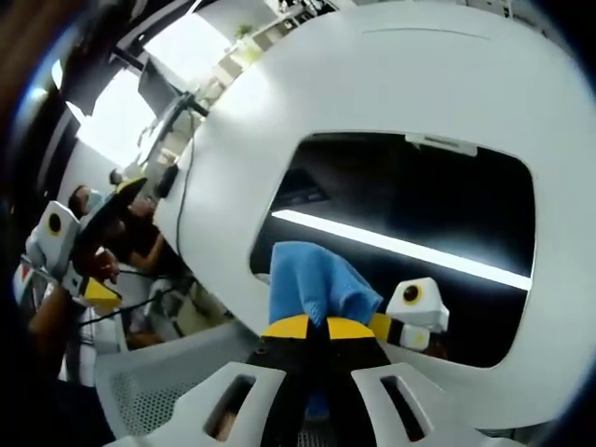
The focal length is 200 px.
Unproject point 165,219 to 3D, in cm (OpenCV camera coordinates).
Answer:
(-34.0, -2.2, 37.7)

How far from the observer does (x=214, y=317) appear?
43.18 inches

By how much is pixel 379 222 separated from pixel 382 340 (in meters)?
0.082

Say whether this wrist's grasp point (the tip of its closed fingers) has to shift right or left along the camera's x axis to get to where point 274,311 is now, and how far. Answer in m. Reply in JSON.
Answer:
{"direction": "left", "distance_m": 0.035}

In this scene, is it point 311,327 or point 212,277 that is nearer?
point 311,327

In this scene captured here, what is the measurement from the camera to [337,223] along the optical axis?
0.494 feet

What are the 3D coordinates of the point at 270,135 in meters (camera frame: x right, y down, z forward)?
(-0.052, -0.129, 0.248)

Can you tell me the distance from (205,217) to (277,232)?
155 millimetres

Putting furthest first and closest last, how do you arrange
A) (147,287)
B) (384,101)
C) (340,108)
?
(147,287)
(340,108)
(384,101)

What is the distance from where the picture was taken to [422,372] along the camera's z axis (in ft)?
0.285

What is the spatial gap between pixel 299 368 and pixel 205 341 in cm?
13.1

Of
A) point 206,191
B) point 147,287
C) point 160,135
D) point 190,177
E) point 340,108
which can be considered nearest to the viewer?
point 340,108

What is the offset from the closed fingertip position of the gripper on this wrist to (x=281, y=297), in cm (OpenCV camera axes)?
(-3.0, -0.8, 0.0)

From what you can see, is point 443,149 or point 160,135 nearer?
point 443,149

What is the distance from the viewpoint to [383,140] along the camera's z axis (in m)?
0.153

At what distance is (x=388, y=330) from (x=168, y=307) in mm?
1274

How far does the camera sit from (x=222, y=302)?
0.193 metres

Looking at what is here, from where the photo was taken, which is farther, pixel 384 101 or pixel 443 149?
pixel 384 101

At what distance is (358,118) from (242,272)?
20.0 cm

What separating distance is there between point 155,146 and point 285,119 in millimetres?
667

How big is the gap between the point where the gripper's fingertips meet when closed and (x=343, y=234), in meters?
0.056

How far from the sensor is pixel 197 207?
0.290 meters

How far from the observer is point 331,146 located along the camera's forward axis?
0.589 ft

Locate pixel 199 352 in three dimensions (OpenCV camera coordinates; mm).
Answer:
(-94, 108, 126)

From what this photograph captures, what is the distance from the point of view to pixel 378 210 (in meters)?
0.137

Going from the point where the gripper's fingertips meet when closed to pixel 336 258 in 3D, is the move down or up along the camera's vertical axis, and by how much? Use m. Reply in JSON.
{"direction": "up", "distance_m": 0.036}

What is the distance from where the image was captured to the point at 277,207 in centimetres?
18.7
